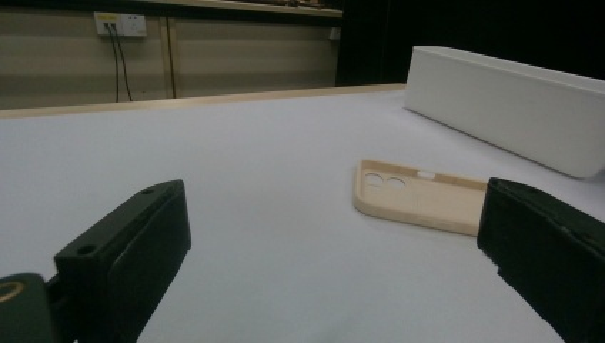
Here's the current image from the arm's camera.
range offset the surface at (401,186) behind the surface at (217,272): 109 millimetres
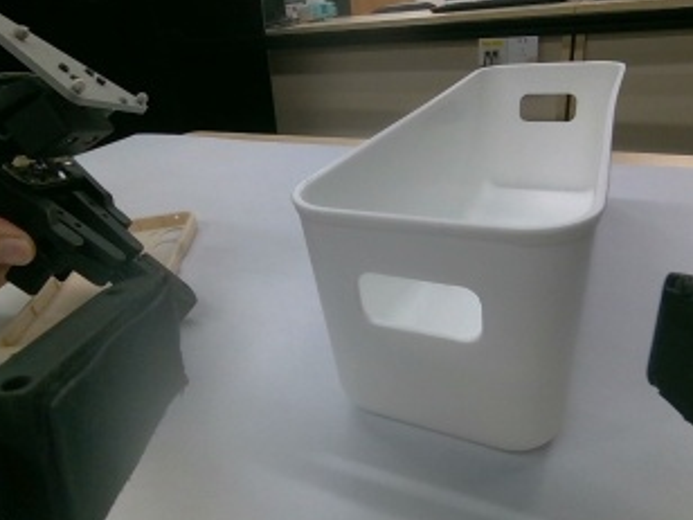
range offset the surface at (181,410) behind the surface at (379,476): 43 millimetres
